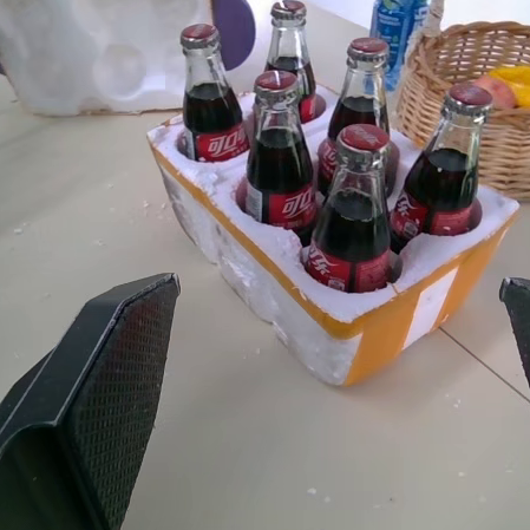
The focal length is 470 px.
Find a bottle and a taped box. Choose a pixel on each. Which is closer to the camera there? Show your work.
Bottle: at (437, 204), depth ≈ 29.9 cm
Taped box: at (345, 335), depth ≈ 26.9 cm
Depths: 26.9 < 29.9
Answer: taped box
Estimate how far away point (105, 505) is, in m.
0.06
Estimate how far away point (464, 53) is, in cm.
54.5
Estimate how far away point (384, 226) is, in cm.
26.6
